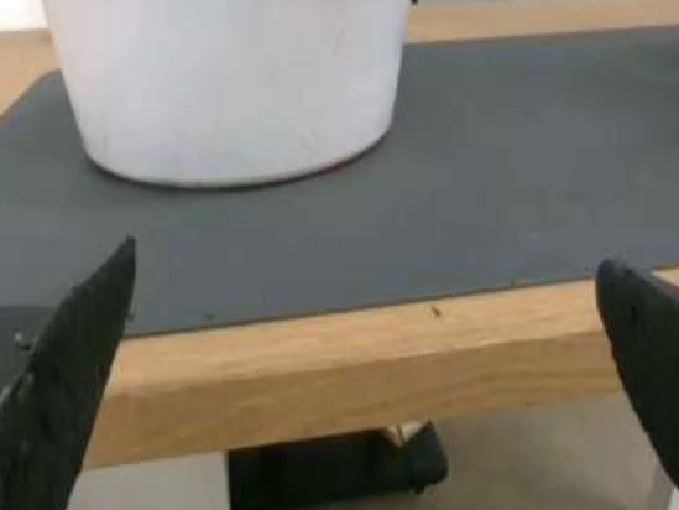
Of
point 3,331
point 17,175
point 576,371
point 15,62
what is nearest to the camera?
point 3,331

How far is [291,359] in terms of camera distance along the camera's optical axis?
0.675ft

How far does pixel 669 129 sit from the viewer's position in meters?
0.371

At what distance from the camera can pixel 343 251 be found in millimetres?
259

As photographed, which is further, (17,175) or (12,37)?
(12,37)

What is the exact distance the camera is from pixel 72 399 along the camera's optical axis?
10.2 centimetres

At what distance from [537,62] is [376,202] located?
0.934 feet

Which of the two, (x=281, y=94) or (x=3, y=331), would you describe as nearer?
(x=3, y=331)

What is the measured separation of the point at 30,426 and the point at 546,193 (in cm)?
26.4

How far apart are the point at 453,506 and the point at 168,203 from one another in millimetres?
1067

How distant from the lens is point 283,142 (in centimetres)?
30.9

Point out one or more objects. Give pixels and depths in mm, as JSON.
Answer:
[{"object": "bowl", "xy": [226, 42], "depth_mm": 278}]

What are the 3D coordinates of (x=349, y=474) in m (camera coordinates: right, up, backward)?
(0.020, -0.343, -1.249)

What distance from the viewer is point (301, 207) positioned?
296mm

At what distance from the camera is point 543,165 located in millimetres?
332

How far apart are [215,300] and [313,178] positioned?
0.109 metres

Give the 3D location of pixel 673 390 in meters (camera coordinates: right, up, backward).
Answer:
(0.056, -0.017, -0.103)

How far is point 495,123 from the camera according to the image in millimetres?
388
